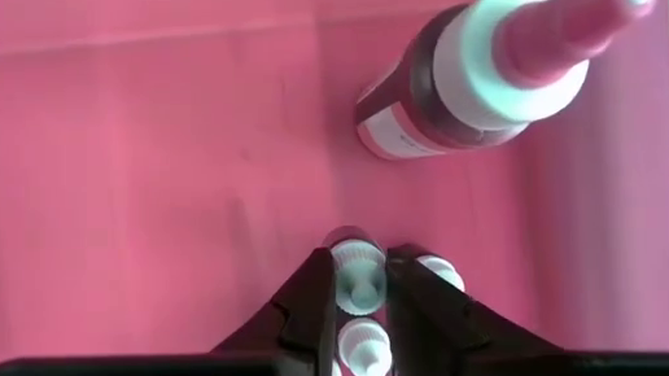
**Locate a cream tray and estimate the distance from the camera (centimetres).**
This image doesn't seem to have a cream tray in it.

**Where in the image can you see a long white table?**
I can't spot any long white table.

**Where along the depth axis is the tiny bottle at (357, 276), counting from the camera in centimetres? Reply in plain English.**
Roughly 10.8 centimetres.

